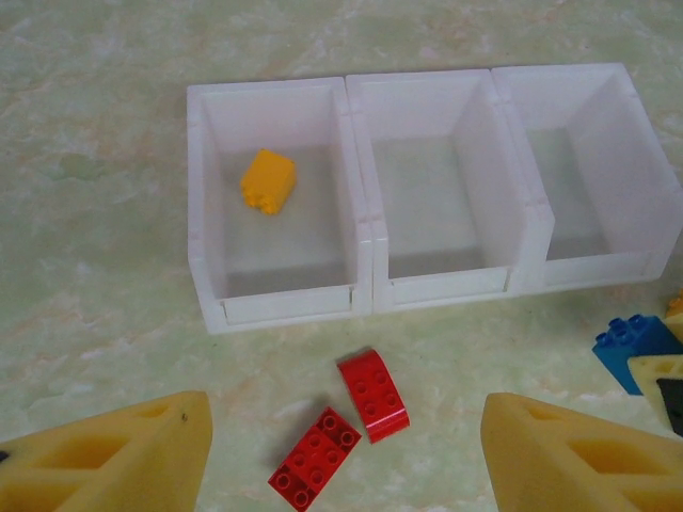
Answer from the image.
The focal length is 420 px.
Point (682,300) has a depth from the camera of 353 millimeters.
Point (263,174) has a depth from the camera of 344 millimeters.
Point (327,339) has a depth from the camera of 334 millimeters.
Point (608,237) has a depth from the camera of 378 millimeters.
